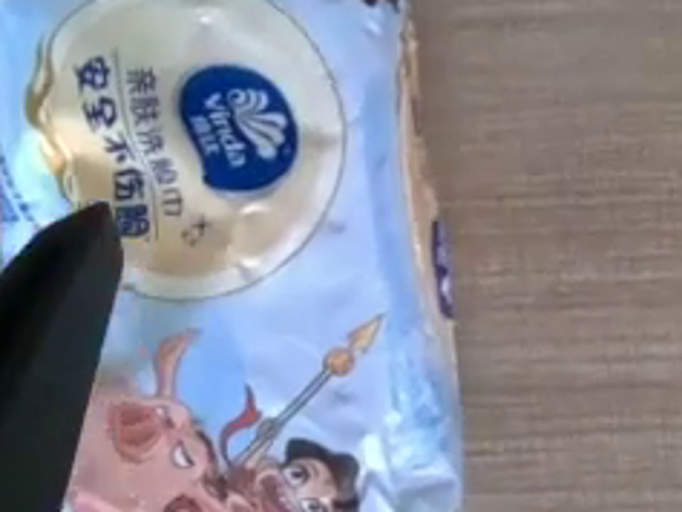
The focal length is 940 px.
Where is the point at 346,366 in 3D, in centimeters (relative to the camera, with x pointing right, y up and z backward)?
(0.2, -1.9, -15.8)

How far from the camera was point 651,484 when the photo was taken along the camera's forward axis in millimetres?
247

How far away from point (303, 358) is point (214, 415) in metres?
0.02

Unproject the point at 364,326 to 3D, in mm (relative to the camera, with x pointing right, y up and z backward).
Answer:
(4, -12, -159)

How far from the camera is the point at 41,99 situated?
0.16 m

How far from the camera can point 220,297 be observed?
0.15 metres

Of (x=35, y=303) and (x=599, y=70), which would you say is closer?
(x=35, y=303)

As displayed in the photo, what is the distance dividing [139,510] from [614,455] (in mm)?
143

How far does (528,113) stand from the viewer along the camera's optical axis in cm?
25.0

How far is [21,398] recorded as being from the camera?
88mm

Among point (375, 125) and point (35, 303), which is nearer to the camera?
point (35, 303)

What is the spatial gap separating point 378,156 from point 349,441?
0.05 metres

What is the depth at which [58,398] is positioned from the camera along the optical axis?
0.329ft

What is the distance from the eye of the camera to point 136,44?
154 millimetres

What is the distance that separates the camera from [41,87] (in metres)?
0.16

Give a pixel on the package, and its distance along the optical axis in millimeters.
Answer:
(211,254), 153 millimeters

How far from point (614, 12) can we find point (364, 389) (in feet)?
0.46

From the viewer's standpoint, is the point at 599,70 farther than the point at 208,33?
Yes
